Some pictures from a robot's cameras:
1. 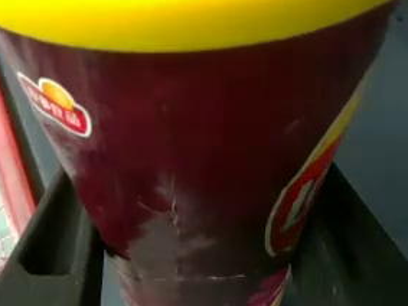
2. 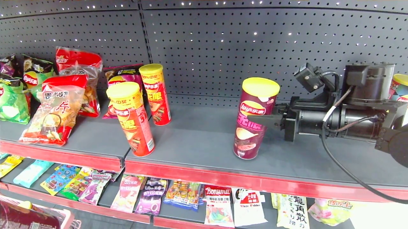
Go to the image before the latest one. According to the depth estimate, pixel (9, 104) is 334 millimetres from the camera.
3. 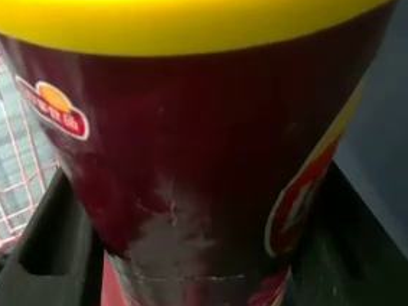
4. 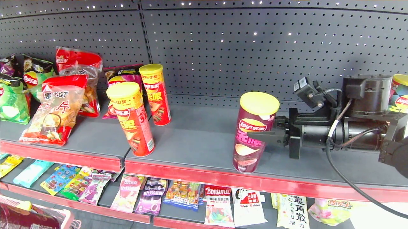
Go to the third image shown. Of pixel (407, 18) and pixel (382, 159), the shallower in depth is pixel (382, 159).
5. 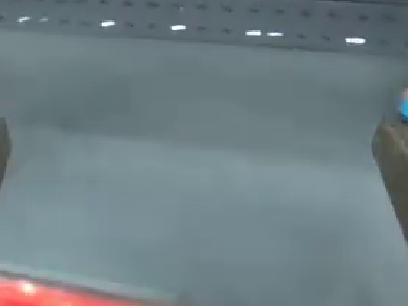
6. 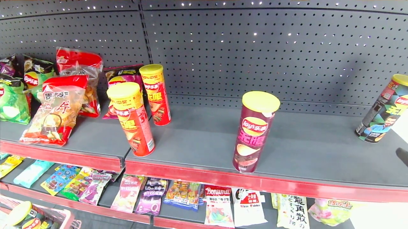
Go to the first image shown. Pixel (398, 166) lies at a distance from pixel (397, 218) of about 37 millimetres.
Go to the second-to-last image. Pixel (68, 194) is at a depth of 331 millimetres.
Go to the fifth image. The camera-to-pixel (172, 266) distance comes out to 289 millimetres.
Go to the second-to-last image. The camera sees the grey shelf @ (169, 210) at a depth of 324 millimetres.
